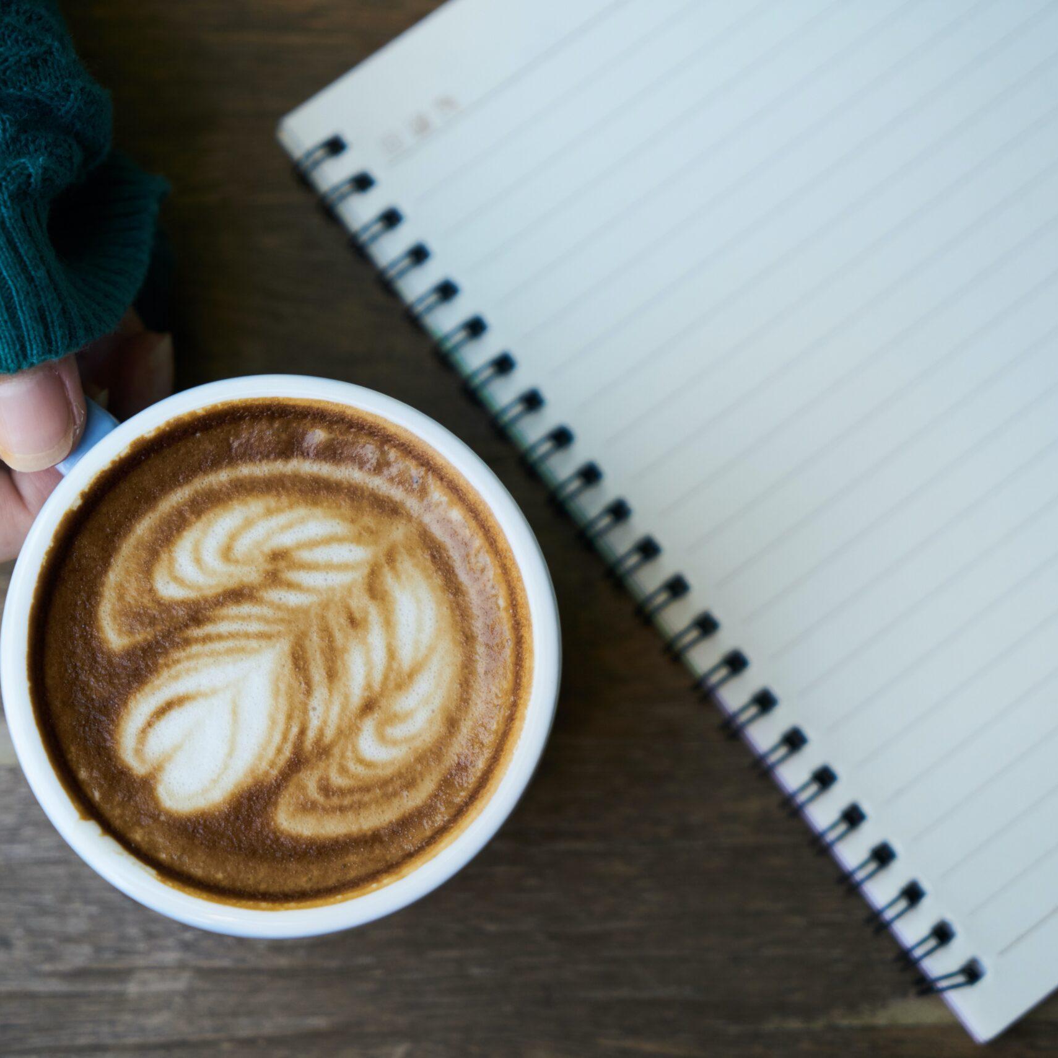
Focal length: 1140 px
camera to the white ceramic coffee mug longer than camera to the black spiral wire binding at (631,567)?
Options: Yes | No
No
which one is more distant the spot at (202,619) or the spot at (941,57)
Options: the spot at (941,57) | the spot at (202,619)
the spot at (941,57)
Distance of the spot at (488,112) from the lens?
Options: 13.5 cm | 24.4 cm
24.4 cm
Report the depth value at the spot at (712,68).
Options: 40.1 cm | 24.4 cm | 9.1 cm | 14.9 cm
24.4 cm
